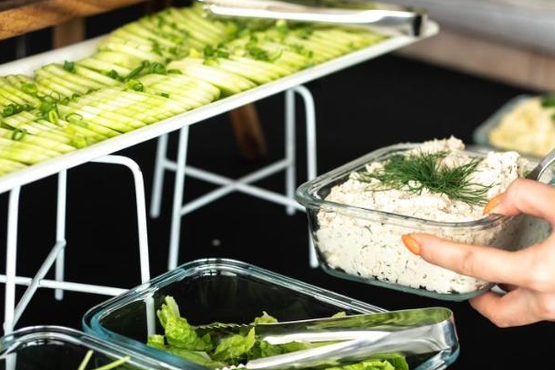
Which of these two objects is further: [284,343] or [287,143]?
[287,143]

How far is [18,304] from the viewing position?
117cm

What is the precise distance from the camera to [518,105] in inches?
65.2

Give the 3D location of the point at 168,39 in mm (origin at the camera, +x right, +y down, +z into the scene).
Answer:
(-124, -168, 1397)

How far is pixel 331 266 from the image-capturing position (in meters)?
1.14

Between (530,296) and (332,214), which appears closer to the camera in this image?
(530,296)

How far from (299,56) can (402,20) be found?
0.15 meters

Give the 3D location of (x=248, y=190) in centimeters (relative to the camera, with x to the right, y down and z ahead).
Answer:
(-4, 1, 145)

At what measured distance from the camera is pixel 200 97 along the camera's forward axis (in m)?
1.21

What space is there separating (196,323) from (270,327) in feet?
0.28

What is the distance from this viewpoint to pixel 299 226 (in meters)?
1.46

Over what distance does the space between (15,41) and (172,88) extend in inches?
33.9

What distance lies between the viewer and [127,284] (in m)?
1.31

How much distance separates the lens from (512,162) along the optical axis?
3.82 feet

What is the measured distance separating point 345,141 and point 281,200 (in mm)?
286

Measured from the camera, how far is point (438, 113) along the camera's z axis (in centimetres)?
184

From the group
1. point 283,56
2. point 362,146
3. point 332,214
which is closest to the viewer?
point 332,214

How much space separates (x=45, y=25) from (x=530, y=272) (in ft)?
2.17

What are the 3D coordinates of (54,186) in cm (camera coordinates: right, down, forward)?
(-28, 0, 155)

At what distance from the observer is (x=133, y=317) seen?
102 centimetres

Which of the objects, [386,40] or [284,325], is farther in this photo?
[386,40]

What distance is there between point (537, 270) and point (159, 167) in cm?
70

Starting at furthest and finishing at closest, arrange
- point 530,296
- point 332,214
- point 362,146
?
point 362,146, point 332,214, point 530,296
